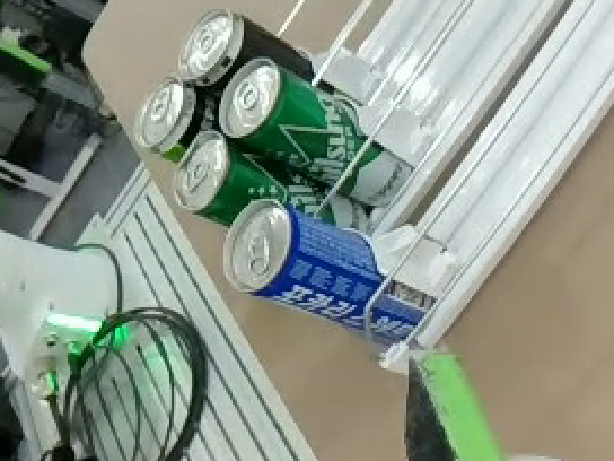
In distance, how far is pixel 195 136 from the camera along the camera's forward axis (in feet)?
1.76

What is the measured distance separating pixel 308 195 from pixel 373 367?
12.3 centimetres

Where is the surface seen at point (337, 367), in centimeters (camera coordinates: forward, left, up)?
(56.3, -2.2, -9.5)

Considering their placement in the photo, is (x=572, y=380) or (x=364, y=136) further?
(x=364, y=136)

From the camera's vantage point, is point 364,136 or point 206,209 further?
point 364,136

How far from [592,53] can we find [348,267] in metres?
0.20

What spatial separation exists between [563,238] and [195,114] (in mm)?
247

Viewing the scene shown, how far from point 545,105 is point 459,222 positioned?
3.61 inches

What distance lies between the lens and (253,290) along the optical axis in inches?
16.99

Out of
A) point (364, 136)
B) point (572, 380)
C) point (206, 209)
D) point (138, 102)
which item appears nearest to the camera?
point (572, 380)

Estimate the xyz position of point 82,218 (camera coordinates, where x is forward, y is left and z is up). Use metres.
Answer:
(2.752, 0.772, 0.038)

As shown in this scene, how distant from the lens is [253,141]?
0.48 m

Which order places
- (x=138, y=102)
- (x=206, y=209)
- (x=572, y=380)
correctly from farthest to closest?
(x=138, y=102) → (x=206, y=209) → (x=572, y=380)

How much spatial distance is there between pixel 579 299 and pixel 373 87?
0.24 meters

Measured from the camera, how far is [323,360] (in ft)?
1.89

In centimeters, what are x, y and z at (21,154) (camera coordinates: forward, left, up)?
(333.6, 121.5, 31.5)

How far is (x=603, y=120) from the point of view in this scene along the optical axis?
0.47 meters

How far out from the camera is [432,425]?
0.411 ft

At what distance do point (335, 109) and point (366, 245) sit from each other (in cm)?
9.2

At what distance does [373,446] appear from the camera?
51.9cm

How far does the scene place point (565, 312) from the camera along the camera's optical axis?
0.46 meters

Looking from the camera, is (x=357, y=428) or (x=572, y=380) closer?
(x=572, y=380)

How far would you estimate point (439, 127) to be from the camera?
1.809ft
